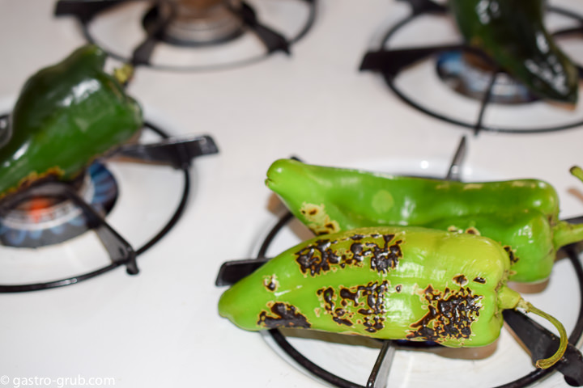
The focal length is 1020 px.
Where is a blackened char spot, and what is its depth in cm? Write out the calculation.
Pixel: (447, 315)
Endpoints: (409, 338), (480, 296)
Apparent span = sqrt((480 - 409)^2 + (338 - 296)^2) = 82 px
Real span ≈ 4.0 cm
Distance from the camera = focal length * real span / apparent span = 1020 * 4.0 / 82 = 49.8 cm
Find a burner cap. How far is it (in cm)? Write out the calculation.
Pixel: (480, 79)
Endpoints: (436, 61), (535, 100)
Apparent span = sqrt((535 - 436)^2 + (100 - 61)^2) = 106 px
Real span ≈ 7.7 cm
Distance from the camera = focal length * real span / apparent span = 1020 * 7.7 / 106 = 74.1 cm
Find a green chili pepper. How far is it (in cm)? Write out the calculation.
Pixel: (386, 287)
Endpoints: (228, 289), (563, 328)
Apparent span = sqrt((563 - 228)^2 + (328 - 289)^2) = 337 px
Real span ≈ 16.8 cm
Distance from the camera = focal length * real span / apparent span = 1020 * 16.8 / 337 = 50.8 cm
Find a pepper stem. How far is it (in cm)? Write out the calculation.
Pixel: (559, 327)
Endpoints: (523, 299), (558, 360)
Apparent span = sqrt((558 - 523)^2 + (360 - 299)^2) = 70 px
Real span ≈ 3.4 cm
Distance from the camera = focal length * real span / apparent span = 1020 * 3.4 / 70 = 49.5 cm
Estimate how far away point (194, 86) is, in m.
0.724
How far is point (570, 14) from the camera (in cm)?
80.7
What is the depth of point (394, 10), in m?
0.818
